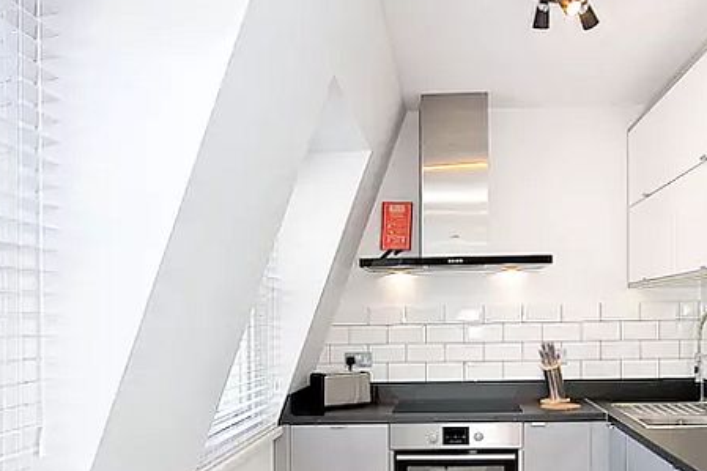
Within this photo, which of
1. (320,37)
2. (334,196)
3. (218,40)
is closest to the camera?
(218,40)

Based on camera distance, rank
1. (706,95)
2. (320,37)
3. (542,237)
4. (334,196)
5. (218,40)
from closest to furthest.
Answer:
(218,40)
(320,37)
(706,95)
(334,196)
(542,237)

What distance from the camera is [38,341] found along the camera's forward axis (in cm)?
173

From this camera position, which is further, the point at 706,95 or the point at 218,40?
the point at 706,95

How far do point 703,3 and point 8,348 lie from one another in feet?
8.32

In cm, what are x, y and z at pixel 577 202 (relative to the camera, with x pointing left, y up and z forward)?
(-116, 17, 465)

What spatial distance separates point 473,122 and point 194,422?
253cm

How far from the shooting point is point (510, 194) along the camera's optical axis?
15.4 feet

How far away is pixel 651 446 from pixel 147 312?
2054mm

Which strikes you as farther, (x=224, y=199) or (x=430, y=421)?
(x=430, y=421)

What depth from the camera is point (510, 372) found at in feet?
15.1

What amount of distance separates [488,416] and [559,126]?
1.60m

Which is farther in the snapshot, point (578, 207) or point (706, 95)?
point (578, 207)

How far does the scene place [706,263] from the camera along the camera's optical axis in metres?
3.22

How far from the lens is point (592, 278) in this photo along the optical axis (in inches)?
182

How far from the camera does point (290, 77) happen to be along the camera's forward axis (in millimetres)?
2102

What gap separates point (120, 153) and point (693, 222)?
7.86 feet

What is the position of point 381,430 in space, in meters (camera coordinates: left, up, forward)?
(-0.13, -0.89, 4.04)

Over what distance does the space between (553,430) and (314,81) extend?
2.31 metres

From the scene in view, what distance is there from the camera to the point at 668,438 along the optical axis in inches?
121

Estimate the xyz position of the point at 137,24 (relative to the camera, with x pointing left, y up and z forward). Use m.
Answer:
(0.38, 0.37, 1.70)

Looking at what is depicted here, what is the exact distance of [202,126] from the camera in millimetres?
1679

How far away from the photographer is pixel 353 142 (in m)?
3.60
